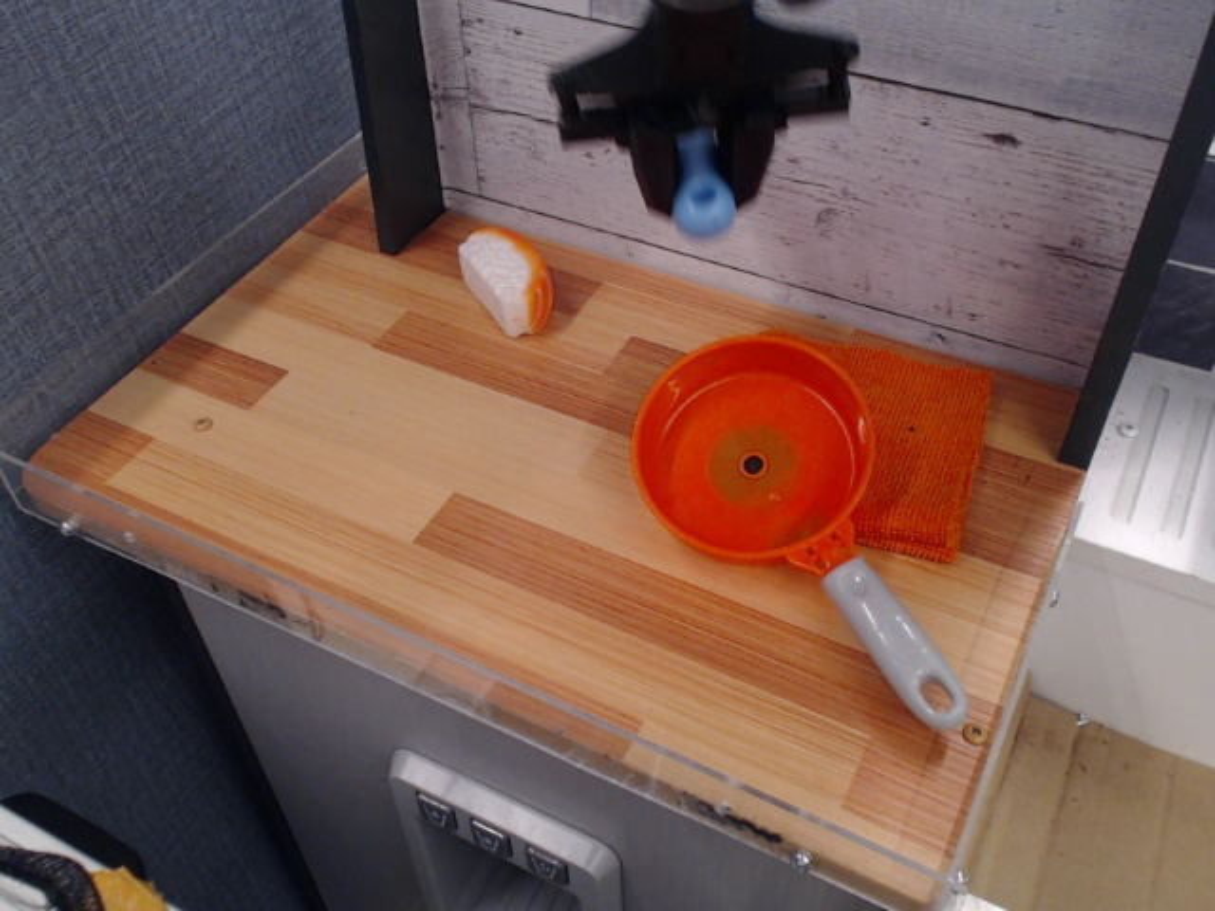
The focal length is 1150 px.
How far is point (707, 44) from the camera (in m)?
0.366
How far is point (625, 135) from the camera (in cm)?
41.0
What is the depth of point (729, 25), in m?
0.359
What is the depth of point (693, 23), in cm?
35.7
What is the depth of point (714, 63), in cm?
37.3
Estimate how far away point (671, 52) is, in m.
0.367
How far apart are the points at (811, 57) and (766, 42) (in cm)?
1.7
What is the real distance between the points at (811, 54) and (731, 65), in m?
0.032
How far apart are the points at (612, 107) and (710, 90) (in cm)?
4.0
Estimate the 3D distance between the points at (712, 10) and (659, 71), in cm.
4.6
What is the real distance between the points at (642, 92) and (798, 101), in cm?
5.7
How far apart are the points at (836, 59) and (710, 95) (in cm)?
4.4
